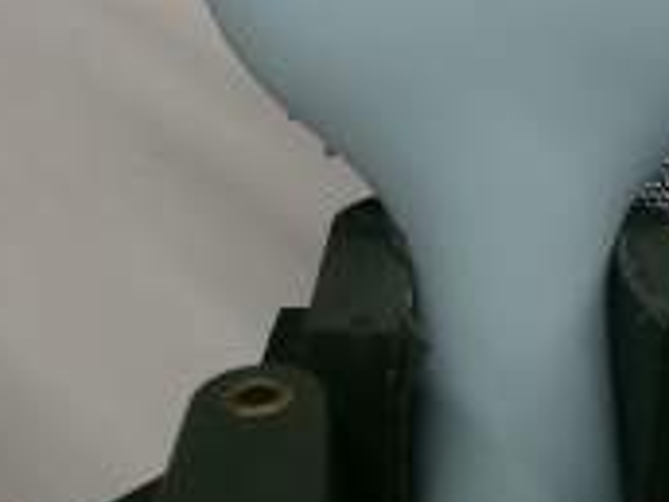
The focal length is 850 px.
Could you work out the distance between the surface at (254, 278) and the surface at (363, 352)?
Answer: around 21.4cm
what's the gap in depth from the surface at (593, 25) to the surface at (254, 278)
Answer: around 21.5cm
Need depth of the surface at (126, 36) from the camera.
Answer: around 38.6cm
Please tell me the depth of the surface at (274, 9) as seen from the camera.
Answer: around 7.3cm
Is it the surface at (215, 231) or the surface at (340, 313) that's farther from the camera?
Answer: the surface at (215, 231)
